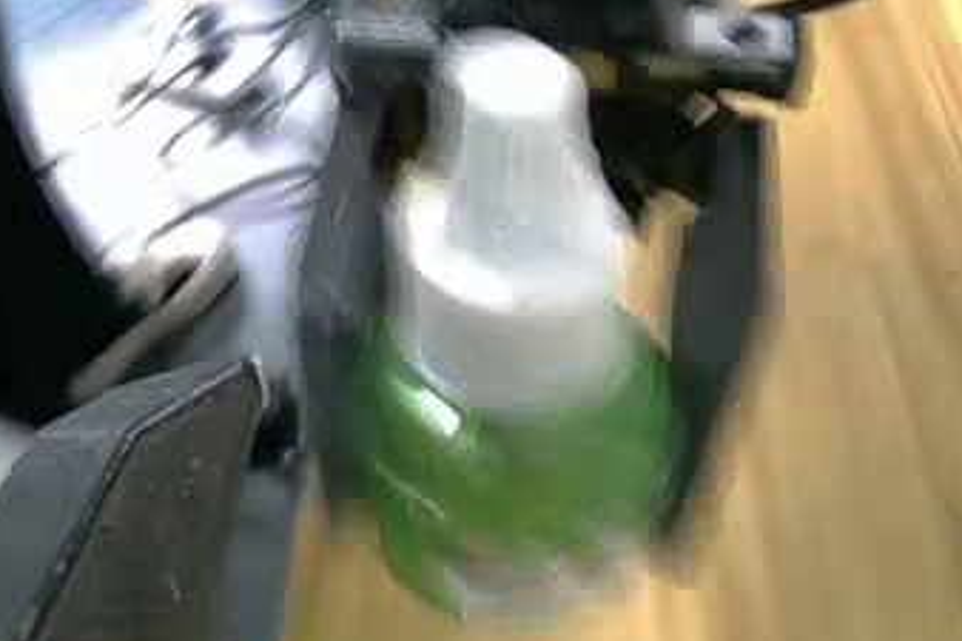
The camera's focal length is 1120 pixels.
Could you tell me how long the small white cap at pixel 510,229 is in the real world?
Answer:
That's around 4.5 cm.
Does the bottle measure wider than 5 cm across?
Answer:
no
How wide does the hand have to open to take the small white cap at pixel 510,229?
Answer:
Maybe 2.8 cm.
